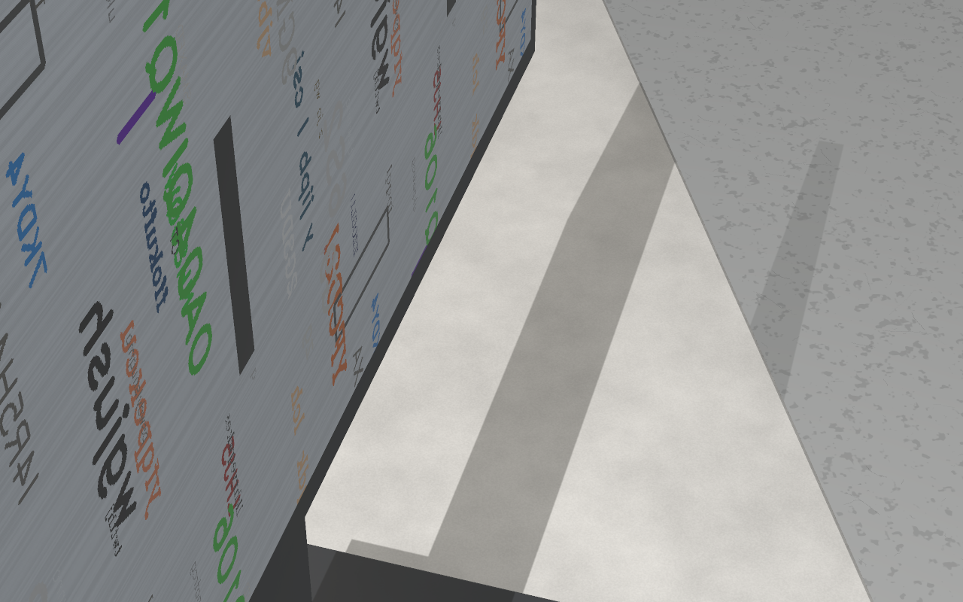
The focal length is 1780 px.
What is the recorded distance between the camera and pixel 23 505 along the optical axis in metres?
0.323

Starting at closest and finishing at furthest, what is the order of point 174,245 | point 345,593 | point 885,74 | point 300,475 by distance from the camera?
point 174,245, point 300,475, point 345,593, point 885,74

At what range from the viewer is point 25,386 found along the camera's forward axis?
12.38 inches

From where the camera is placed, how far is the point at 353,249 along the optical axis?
496 millimetres

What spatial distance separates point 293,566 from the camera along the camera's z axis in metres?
0.533

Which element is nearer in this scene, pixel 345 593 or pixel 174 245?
pixel 174 245

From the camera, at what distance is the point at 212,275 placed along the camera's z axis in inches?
15.49

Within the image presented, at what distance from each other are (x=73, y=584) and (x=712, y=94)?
1707 mm

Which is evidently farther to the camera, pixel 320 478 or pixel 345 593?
pixel 345 593

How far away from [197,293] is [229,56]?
52 mm

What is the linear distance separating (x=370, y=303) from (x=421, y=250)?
0.052 meters

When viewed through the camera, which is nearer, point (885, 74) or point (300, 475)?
point (300, 475)

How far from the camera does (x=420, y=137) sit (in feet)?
1.782

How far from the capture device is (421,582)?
2.166ft

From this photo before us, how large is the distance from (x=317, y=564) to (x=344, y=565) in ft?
0.033

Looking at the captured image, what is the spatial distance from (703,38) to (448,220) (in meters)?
1.539

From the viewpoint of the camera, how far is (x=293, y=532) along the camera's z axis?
0.494 metres

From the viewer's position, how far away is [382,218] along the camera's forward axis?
1.702 ft

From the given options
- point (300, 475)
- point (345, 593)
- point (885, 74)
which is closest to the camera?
point (300, 475)

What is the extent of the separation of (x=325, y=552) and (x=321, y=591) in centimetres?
1.9

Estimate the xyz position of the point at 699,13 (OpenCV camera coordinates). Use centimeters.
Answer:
(26.1, -34.4, 212.9)

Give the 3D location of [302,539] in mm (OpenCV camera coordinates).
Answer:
(-54, 72, 538)

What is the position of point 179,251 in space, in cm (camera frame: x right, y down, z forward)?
(-6.3, -1.0, 37.2)
